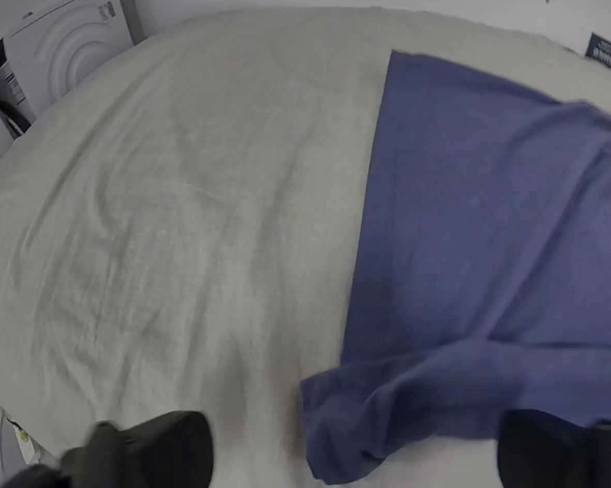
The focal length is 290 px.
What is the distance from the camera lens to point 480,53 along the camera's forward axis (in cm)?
39.0

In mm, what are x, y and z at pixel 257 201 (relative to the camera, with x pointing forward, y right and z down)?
(205, -34, -30)

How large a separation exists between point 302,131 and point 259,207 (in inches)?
3.77

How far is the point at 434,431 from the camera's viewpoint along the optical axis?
0.352 feet

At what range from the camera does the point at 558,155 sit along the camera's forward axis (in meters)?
0.213

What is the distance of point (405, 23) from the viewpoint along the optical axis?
522 mm

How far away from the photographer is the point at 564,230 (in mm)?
161

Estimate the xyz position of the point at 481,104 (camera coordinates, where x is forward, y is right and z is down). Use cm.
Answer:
(26.6, 18.9, -16.4)

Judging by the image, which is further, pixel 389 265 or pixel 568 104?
pixel 568 104

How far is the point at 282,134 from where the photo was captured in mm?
252

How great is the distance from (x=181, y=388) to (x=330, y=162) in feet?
0.602

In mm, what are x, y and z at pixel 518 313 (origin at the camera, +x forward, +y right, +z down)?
(133, 121, 38)

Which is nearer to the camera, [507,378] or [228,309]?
[507,378]

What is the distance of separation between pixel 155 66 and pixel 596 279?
2.360 feet

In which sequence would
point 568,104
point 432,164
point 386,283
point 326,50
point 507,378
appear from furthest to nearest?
1. point 326,50
2. point 568,104
3. point 432,164
4. point 386,283
5. point 507,378

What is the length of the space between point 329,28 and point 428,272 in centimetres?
55.8

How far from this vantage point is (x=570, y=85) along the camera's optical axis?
0.333 metres

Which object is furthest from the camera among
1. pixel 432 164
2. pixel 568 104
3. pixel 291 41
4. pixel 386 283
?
pixel 291 41

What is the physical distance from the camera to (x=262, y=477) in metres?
0.106

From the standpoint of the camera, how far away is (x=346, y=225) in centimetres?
18.3

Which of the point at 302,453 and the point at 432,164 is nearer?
the point at 302,453

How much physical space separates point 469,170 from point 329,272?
144 mm

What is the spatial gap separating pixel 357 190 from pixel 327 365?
4.72 inches
